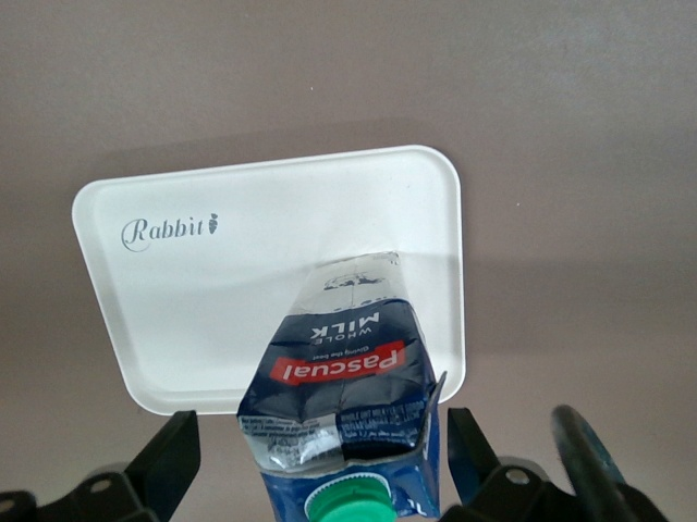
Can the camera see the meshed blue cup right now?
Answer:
No.
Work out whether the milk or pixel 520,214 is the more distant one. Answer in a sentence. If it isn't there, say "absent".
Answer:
My answer is pixel 520,214.
